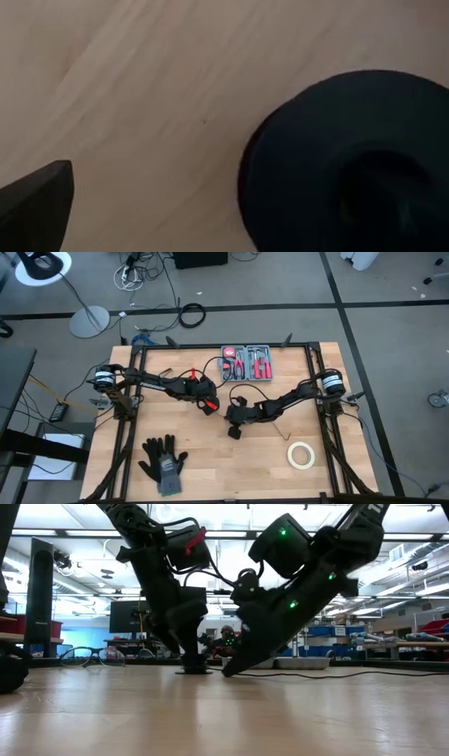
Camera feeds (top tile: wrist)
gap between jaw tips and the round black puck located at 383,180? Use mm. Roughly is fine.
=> about 44 mm
